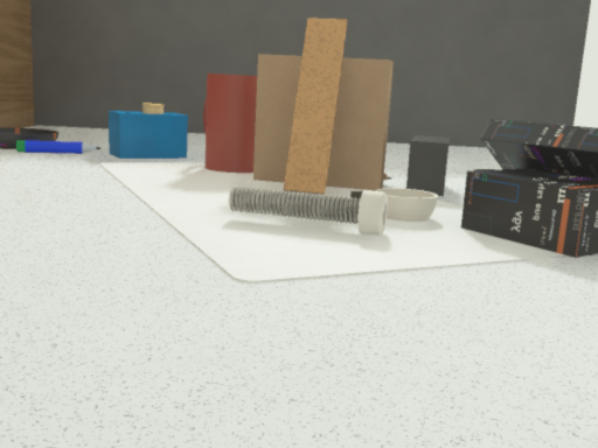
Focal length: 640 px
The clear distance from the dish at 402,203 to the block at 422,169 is 10.9 cm.
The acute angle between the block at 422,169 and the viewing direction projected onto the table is 12 degrees.
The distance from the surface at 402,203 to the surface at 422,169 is 16.1 cm.
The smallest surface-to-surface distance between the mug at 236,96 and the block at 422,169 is 17.6 cm.
